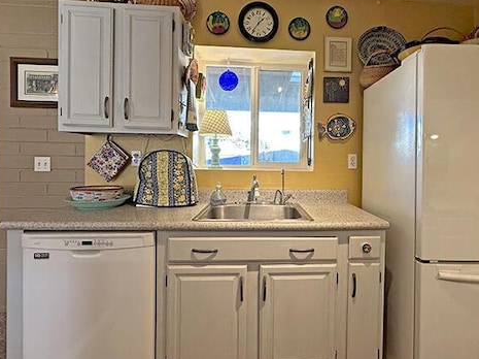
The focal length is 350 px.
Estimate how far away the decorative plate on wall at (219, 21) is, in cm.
236.5
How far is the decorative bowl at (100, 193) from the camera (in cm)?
201.0
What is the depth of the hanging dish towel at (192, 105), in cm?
230.7
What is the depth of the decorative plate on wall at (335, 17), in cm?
245.5
